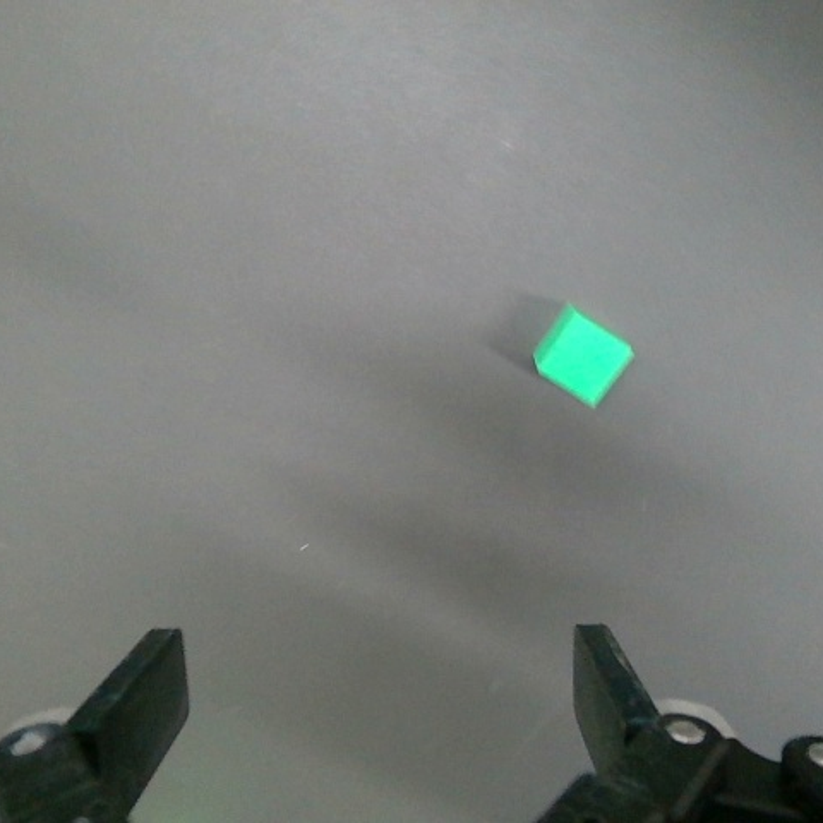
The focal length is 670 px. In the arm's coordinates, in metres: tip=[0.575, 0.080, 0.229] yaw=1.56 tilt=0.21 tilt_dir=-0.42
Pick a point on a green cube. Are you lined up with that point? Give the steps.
Green cube: pixel (583, 359)
Spot straight below the gripper: (439, 414)
Offset right in the image ≈ 0.076 m
Offset up in the image ≈ 0.039 m
Image right, in the arm's axes = (cos(yaw), sin(yaw)) = (cos(1.56), sin(1.56)) = (0.011, 1.000)
Image up, in the arm's axes = (-sin(yaw), cos(yaw)) = (-1.000, 0.011)
Move = offset right * image right + offset up * image up = 0.076 * (0.011, 1.000) + 0.039 * (-1.000, 0.011) = (-0.038, 0.076) m
New position = tip + move = (0.575, 0.080) + (-0.038, 0.076) = (0.537, 0.156) m
Length of the move = sqrt((-0.038)^2 + 0.076^2) = 0.085 m
Lined up (within 0.02 m)? 0.085 >= 0.02, so no
